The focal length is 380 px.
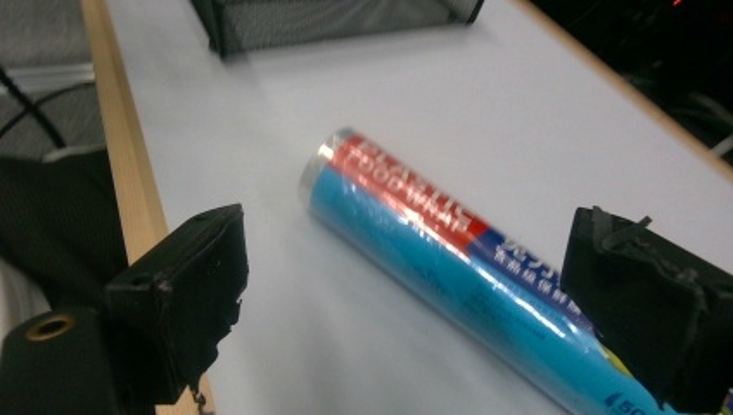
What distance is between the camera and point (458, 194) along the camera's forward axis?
0.305 m

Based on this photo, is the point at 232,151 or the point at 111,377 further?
the point at 232,151

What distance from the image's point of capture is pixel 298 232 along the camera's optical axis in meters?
0.255

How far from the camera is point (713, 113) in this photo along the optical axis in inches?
65.78

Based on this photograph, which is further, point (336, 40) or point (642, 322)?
point (336, 40)

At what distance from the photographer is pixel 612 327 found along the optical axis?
2.93 inches

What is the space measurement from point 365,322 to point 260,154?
149mm

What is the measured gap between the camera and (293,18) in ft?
1.145

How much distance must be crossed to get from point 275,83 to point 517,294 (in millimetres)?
265

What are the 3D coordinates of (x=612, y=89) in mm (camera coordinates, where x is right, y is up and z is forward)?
(302, 144, 456)

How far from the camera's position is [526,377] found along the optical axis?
0.749 feet

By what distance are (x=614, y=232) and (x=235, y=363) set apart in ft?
0.625

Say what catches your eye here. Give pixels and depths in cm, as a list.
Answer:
- roll [433, 248]: 20.6 cm

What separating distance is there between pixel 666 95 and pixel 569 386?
216.0cm

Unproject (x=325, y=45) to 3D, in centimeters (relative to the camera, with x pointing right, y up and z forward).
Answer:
(-4.1, 16.6, 38.5)

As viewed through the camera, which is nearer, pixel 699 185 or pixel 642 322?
pixel 642 322

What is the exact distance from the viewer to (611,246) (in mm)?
73

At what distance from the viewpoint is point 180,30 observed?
1.169 ft
